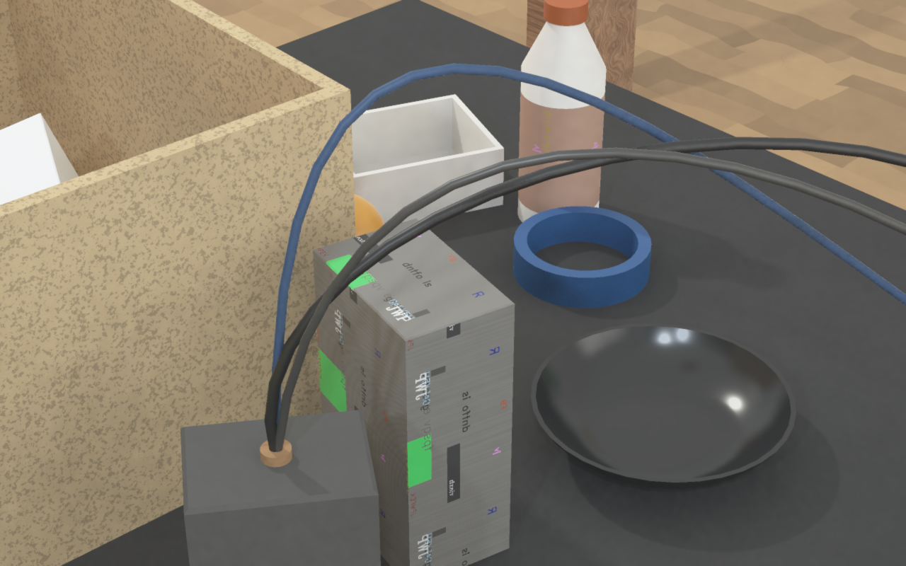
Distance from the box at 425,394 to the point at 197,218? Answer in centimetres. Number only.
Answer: 15.3
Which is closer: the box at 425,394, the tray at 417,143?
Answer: box
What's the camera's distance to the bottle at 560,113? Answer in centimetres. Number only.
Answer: 115.2
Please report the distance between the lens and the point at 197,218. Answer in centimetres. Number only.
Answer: 87.4
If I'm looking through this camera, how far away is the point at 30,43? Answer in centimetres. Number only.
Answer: 118.7
